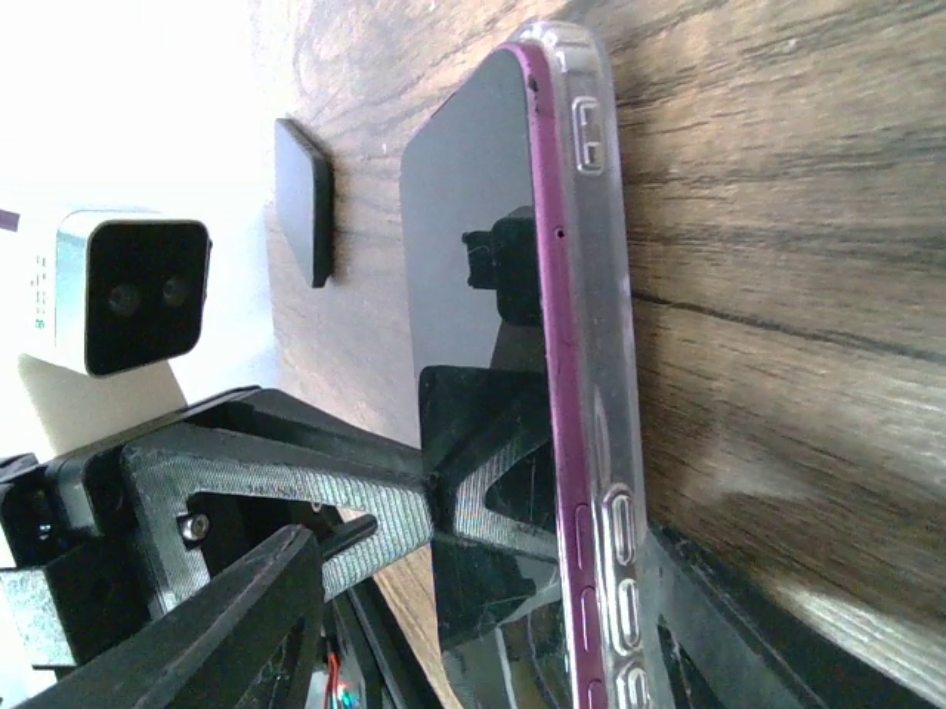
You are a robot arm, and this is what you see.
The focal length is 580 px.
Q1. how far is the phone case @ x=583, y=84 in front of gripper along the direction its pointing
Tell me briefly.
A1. The gripper's remaining advance to be level with the phone case @ x=583, y=84 is 3.0 centimetres.

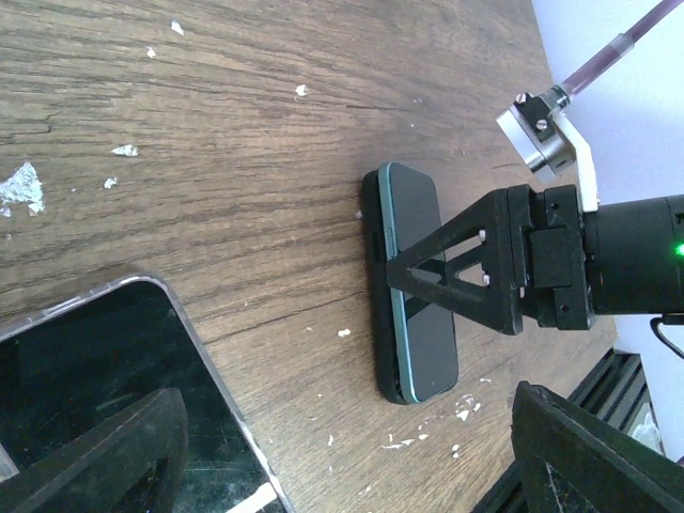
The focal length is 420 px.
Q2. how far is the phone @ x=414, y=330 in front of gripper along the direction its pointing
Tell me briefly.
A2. The gripper's remaining advance to be level with the phone @ x=414, y=330 is 13.8 centimetres.

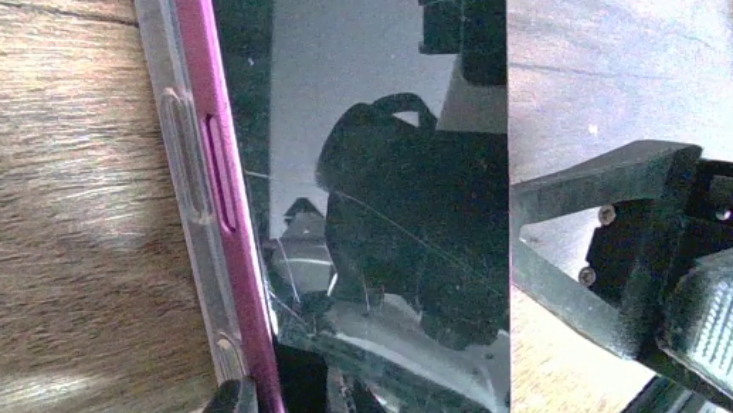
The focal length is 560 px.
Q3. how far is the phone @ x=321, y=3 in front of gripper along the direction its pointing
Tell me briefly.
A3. The gripper's remaining advance to be level with the phone @ x=321, y=3 is 1.7 centimetres.

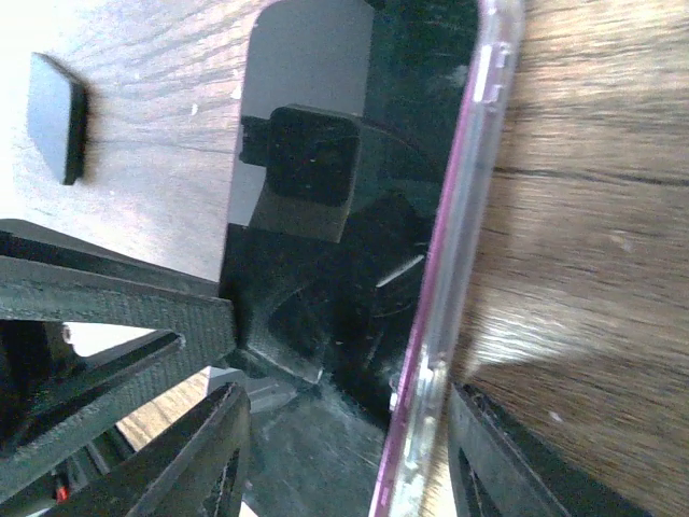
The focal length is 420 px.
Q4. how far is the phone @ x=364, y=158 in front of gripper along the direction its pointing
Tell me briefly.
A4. The gripper's remaining advance to be level with the phone @ x=364, y=158 is 2.9 centimetres.

